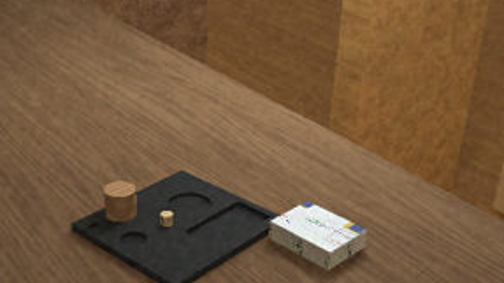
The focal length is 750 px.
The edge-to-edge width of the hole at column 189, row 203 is 2 inches.
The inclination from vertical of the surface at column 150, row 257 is 89°.
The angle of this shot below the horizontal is 26°.
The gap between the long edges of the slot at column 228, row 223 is 2 inches.
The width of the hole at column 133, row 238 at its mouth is 1 inch.
